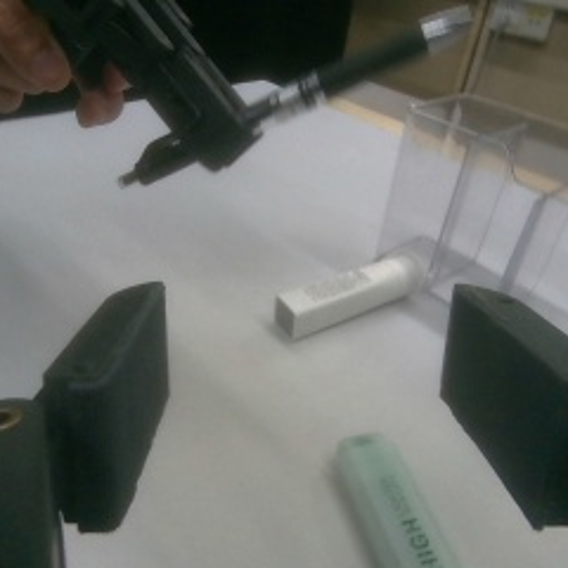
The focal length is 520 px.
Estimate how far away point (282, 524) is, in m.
0.190
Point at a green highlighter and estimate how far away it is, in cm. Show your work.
Pixel: (394, 498)
Endpoints: (360, 524), (419, 494)
Span in the image = √((419 − 360)² + (524 − 494)²) = 66 px
Physical span ≈ 2.4 cm
Depth = focal length × physical span / span in the image = 520 × 2.4 / 66 = 18.9 cm
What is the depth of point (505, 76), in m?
1.469
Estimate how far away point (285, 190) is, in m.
0.412
